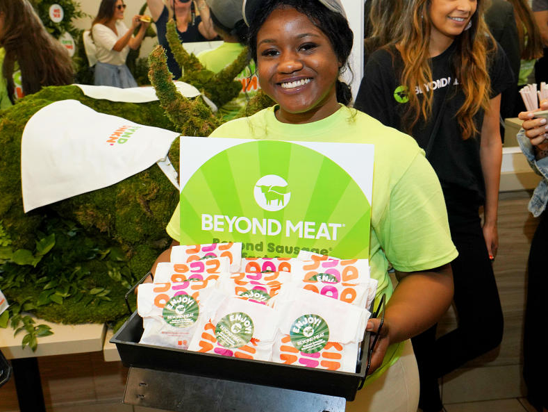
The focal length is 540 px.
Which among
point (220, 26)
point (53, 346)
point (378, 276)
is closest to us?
point (378, 276)

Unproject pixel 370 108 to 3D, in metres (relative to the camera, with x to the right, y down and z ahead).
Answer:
(0.32, -0.32, 1.78)

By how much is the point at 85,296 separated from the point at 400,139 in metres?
1.28

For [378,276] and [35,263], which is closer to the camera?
[378,276]

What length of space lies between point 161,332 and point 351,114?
1.76 ft

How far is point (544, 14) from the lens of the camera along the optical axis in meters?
2.51

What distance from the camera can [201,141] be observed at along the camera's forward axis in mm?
971

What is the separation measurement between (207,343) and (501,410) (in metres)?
2.13

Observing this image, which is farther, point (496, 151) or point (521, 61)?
point (521, 61)

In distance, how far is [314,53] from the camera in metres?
1.00

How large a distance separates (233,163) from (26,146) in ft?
3.51

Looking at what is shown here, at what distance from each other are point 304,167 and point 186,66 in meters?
1.45

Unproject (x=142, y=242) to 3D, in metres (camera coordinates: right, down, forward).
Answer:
(-0.43, 0.12, 1.79)

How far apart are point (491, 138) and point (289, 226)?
1.23 metres

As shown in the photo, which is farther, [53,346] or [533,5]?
[533,5]

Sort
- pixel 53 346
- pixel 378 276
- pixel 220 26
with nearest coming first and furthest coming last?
pixel 378 276
pixel 53 346
pixel 220 26

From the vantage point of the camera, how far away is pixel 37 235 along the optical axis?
6.22ft

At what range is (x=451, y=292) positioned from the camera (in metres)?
1.04

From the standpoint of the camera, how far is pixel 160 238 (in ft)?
5.91

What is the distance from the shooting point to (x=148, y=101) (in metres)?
2.02

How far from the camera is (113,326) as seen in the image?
5.87 ft

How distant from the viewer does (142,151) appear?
5.57 ft

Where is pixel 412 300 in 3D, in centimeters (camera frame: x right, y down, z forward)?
(25, 17, 98)
